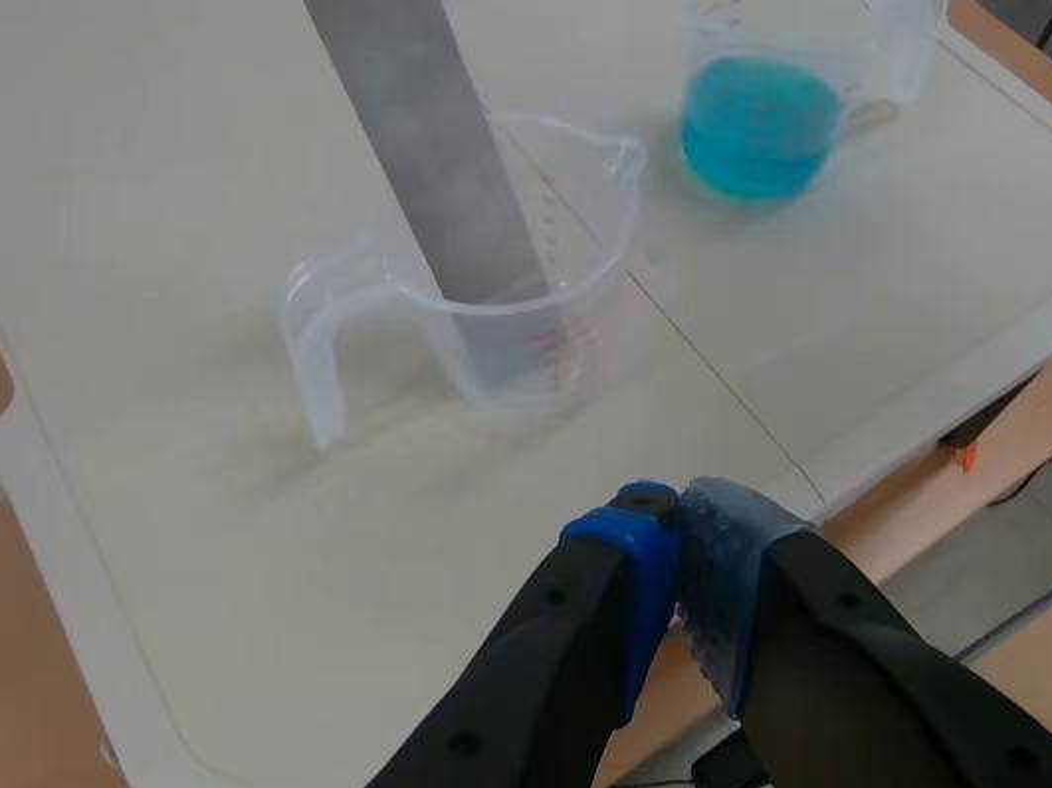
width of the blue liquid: 7.2 centimetres
